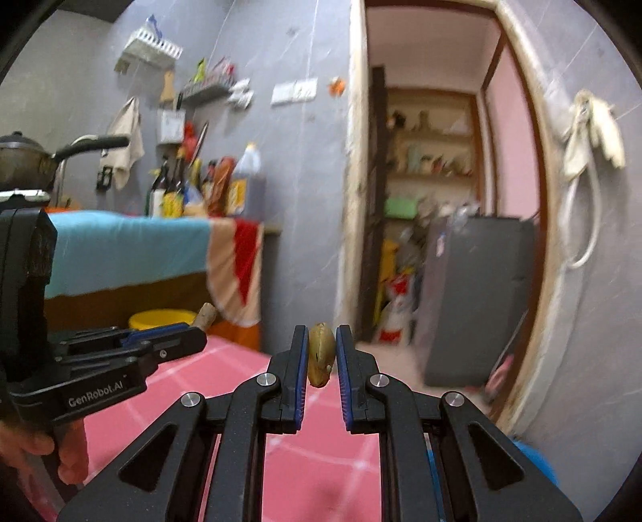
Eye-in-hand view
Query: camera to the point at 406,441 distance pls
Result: about 5 centimeters
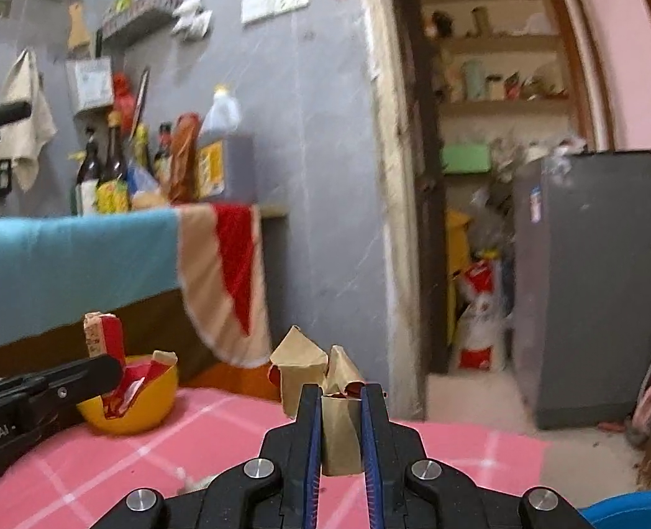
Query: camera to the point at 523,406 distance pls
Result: about 118 centimeters
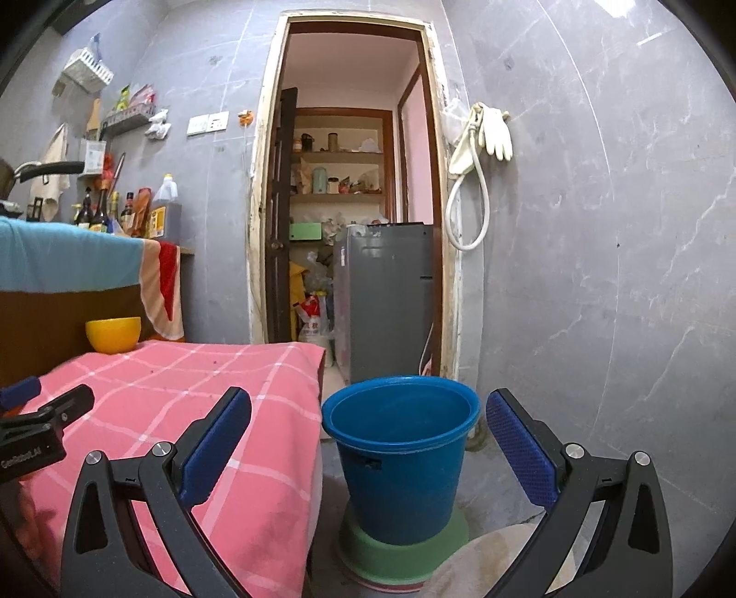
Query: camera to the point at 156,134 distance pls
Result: about 72 centimeters
